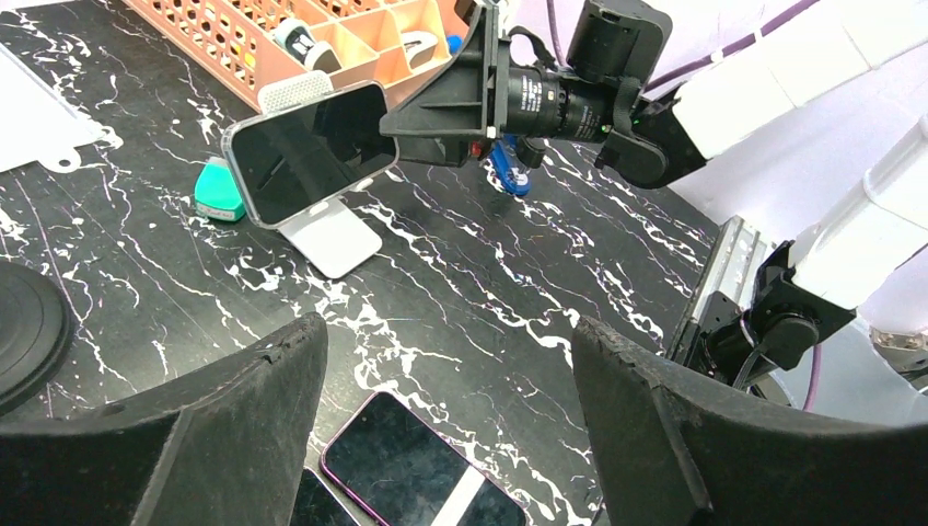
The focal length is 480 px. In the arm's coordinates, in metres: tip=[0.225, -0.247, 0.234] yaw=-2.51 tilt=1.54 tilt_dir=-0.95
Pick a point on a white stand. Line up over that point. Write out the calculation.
White stand: at (326, 232)
Where the gripper would land: (333, 481)
Offset right in the picture ≈ -0.037 m
Offset up in the picture ≈ 0.205 m
Picture right, in the arm's axes = (cos(yaw), sin(yaw)) = (cos(-2.51), sin(-2.51)) = (-0.807, -0.590)
Picture up, in the arm's axes = (-sin(yaw), cos(yaw)) = (0.590, -0.807)
Move = offset right × picture right + offset up × picture up = -0.037 × (-0.807, -0.590) + 0.205 × (0.590, -0.807) = (0.151, -0.144) m
Goal = tip + move = (0.225, -0.247) + (0.151, -0.144) = (0.376, -0.391) m
Distance to move = √(0.151² + (-0.144)²) = 0.209 m
Lined up to begin with (within 0.02 m)? 0.209 ≥ 0.02, so no
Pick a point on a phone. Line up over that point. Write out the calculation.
Phone: at (304, 150)
Where the gripper would land: (333, 481)
Offset right in the picture ≈ -0.067 m
Offset up in the picture ≈ 0.205 m
Picture right, in the arm's axes = (cos(yaw), sin(yaw)) = (cos(-2.51), sin(-2.51)) = (-0.807, -0.590)
Picture up, in the arm's axes = (-sin(yaw), cos(yaw)) = (0.590, -0.807)
Move = offset right × picture right + offset up × picture up = -0.067 × (-0.807, -0.590) + 0.205 × (0.590, -0.807) = (0.175, -0.126) m
Goal = tip + move = (0.225, -0.247) + (0.175, -0.126) = (0.400, -0.373) m
Distance to move = √(0.175² + (-0.126)²) = 0.216 m
Lined up to begin with (within 0.02 m)? 0.216 ≥ 0.02, so no
